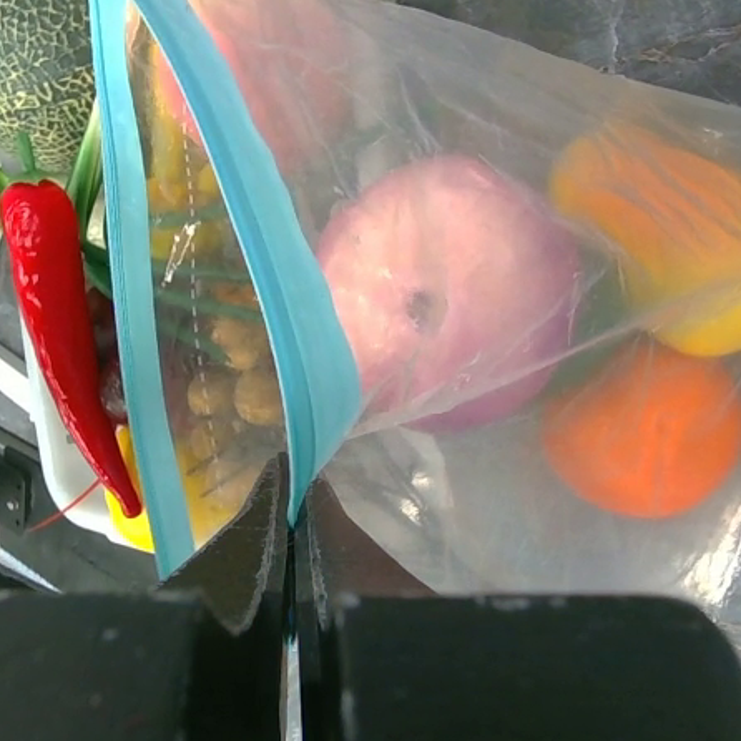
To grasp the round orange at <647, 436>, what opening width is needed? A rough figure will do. Looks like 3 inches.
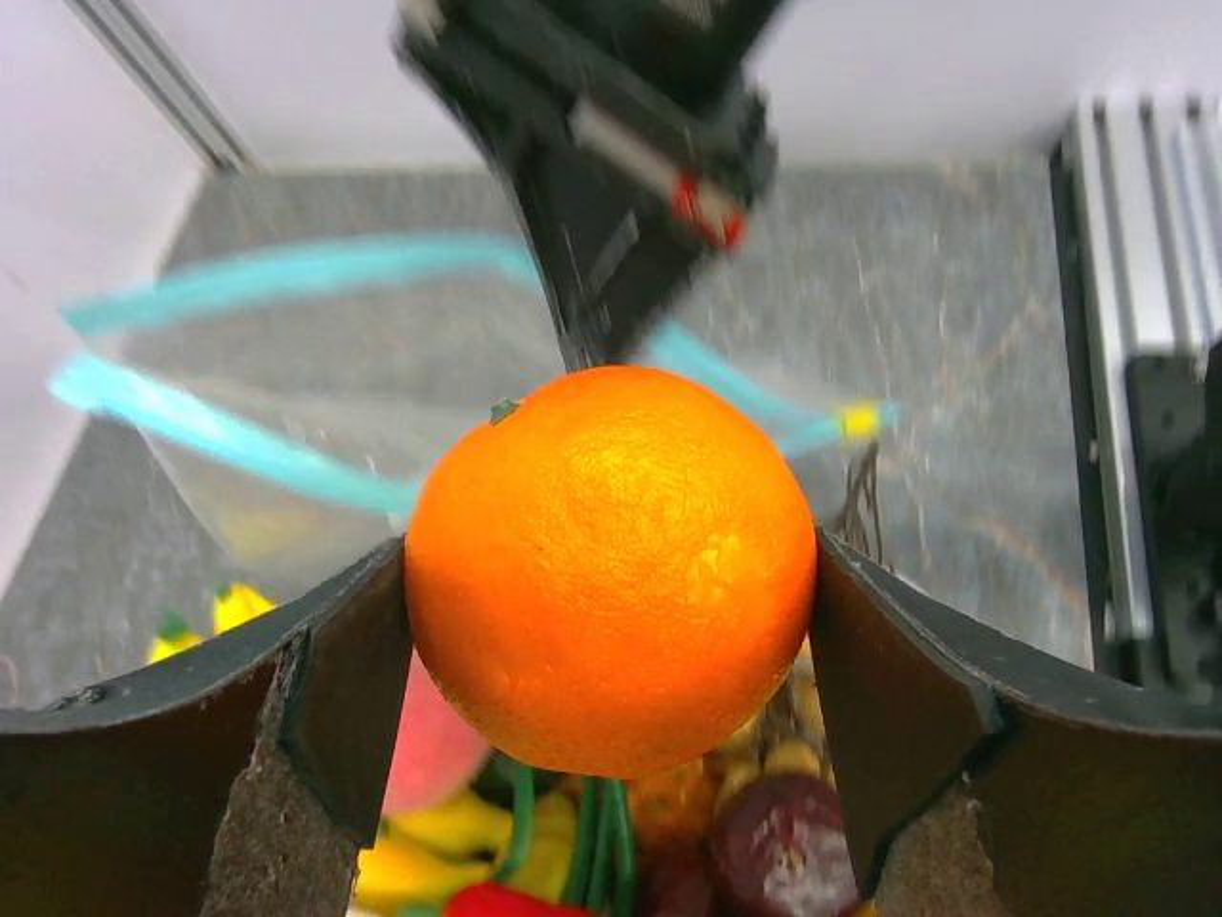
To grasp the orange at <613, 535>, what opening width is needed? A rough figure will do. Looks like 3 inches.
